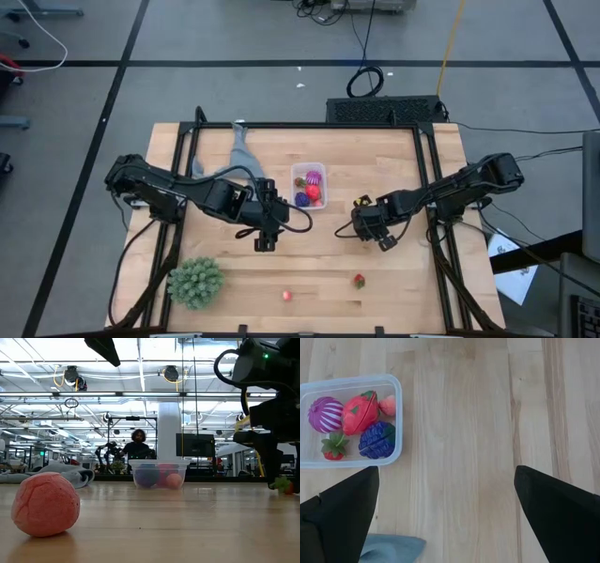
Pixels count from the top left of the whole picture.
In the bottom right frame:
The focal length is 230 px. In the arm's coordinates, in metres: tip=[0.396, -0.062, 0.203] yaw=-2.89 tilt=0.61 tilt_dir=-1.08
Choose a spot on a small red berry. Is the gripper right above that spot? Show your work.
Small red berry: at (333, 447)
Going straight down, the gripper lands at: (462, 488)
Offset right in the image ≈ -0.177 m
Offset up in the image ≈ 0.058 m
Image right, in the arm's axes = (cos(yaw), sin(yaw)) = (cos(-2.89), sin(-2.89)) = (-0.969, -0.249)
Image up, in the arm's axes = (-sin(yaw), cos(yaw)) = (0.249, -0.969)
Move = offset right · image right + offset up · image up = -0.177 · (-0.969, -0.249) + 0.058 · (0.249, -0.969) = (0.186, -0.012) m
New position = tip + move = (0.396, -0.062) + (0.186, -0.012) = (0.582, -0.074) m
Length of the move = √(0.186² + (-0.012)²) = 0.186 m
Lined up (within 0.02 m)? 0.186 ≥ 0.02, so no
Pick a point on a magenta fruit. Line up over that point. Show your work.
Magenta fruit: at (325, 415)
Going straight down, the gripper lands at: (462, 488)
Offset right in the image ≈ -0.188 m
Offset up in the image ≈ 0.103 m
Image right, in the arm's axes = (cos(yaw), sin(yaw)) = (cos(-2.89), sin(-2.89)) = (-0.969, -0.249)
Image up, in the arm's axes = (-sin(yaw), cos(yaw)) = (0.249, -0.969)
Move = offset right · image right + offset up · image up = -0.188 · (-0.969, -0.249) + 0.103 · (0.249, -0.969) = (0.208, -0.053) m
New position = tip + move = (0.396, -0.062) + (0.208, -0.053) = (0.604, -0.115) m
Length of the move = √(0.208² + (-0.053)²) = 0.215 m
Lined up already (within 0.02 m)? 0.215 ≥ 0.02, so no
